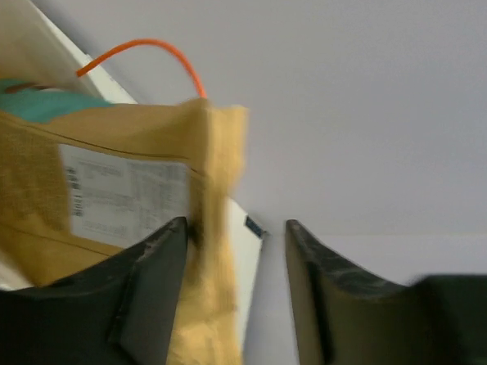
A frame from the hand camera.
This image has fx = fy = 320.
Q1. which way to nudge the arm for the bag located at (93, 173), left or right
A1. Left.

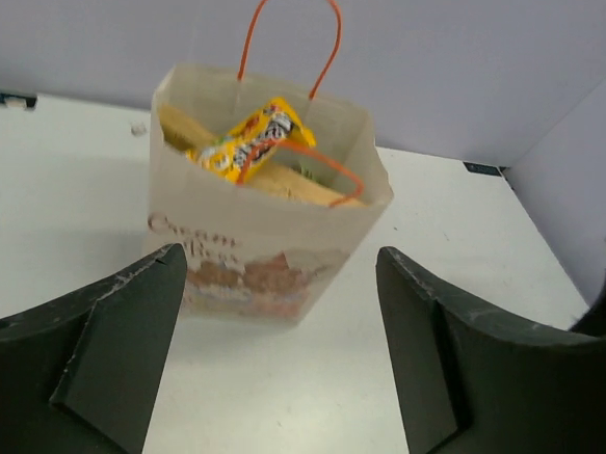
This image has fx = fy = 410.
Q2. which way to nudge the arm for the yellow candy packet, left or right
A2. Left.

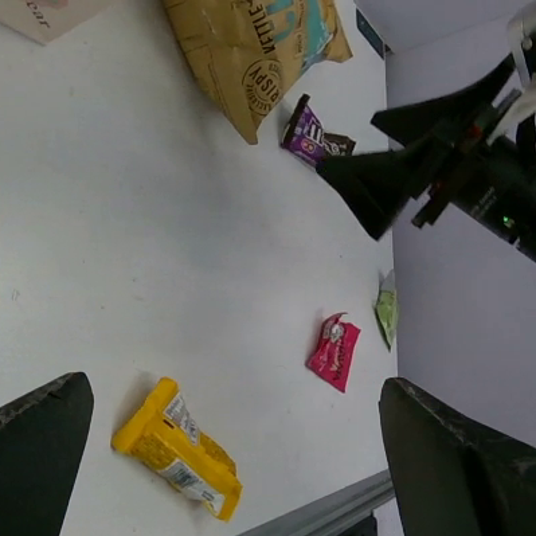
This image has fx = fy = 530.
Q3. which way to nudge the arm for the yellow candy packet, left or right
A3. Left.

